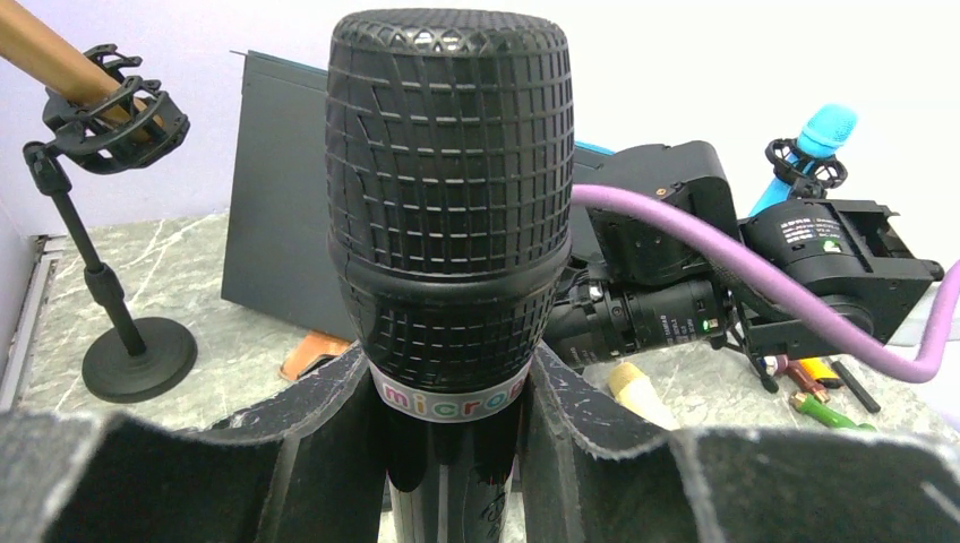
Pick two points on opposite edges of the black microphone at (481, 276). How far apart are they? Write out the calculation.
Real size ≈ 3.7 cm
Edges: (340, 276), (558, 276)
Apparent size = 558 - 340 = 218 px
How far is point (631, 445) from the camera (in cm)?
6.5
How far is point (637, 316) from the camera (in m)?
0.28
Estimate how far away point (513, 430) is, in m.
0.11
